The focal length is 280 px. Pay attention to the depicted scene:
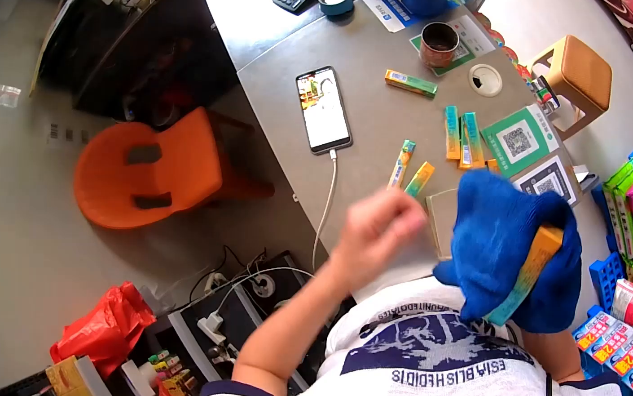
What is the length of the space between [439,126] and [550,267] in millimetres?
364

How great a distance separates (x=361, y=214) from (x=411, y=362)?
13.9cm

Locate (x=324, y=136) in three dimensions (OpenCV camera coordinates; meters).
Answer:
(0.013, -0.105, 0.468)

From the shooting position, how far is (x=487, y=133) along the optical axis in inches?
15.91

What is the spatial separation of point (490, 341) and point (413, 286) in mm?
217

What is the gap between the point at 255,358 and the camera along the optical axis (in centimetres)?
29.5

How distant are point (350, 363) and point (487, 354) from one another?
11.8 centimetres

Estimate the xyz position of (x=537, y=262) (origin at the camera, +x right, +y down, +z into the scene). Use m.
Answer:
(0.143, 0.042, 0.135)

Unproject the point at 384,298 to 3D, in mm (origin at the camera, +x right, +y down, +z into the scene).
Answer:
(101, 153, 394)

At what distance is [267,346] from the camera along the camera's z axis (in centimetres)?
29.3

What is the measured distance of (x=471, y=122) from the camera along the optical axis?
379 mm

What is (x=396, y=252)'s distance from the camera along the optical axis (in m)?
0.242

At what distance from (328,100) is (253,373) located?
441 mm

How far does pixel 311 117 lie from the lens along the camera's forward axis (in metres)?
0.477

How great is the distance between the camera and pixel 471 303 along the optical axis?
6.66 inches

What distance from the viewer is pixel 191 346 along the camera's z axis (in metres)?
0.538

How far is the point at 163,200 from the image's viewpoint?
0.942m

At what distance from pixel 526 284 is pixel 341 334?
1.000 ft
